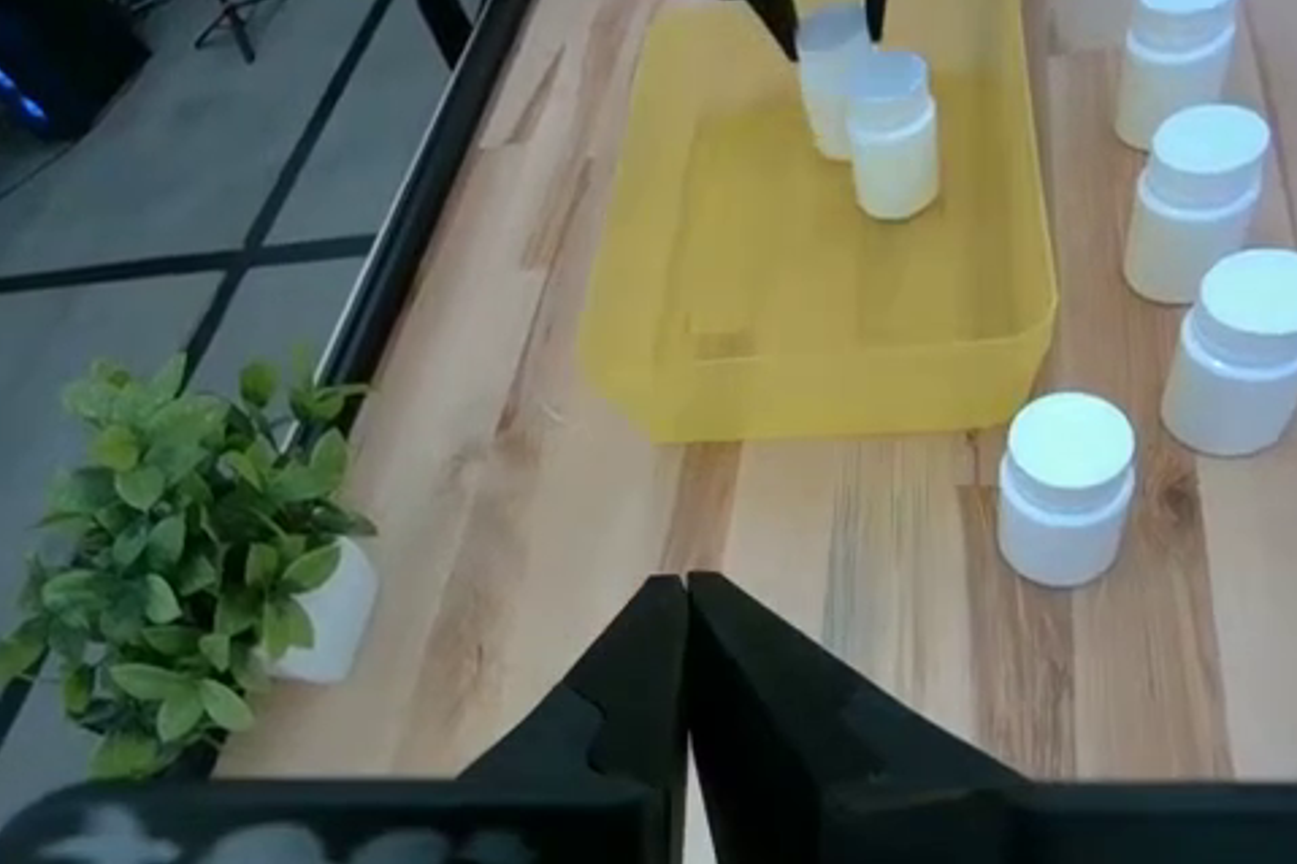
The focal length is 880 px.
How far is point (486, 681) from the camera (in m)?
0.38
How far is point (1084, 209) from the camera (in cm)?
40.1
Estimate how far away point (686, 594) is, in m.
0.10
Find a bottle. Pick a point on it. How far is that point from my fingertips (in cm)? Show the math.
Where the fingertips would meet: at (694, 614), depth ≈ 11.0 cm
Bottle: at (1252, 331), depth ≈ 27.0 cm
Ahead = object depth − fingertip depth = 27.0 − 11.0 = 16.0 cm
Right of the fingertips ≈ 18.9 cm
Down from the fingertips ≈ -5.9 cm
Straight-line distance = √(ahead² + right² + down²) = √(16.0² + 18.9² + (-5.9)²) = 25.5 cm
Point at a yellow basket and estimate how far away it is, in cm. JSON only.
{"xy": [789, 318], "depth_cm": 42.6}
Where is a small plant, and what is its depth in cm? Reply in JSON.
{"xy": [201, 521], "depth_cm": 31.9}
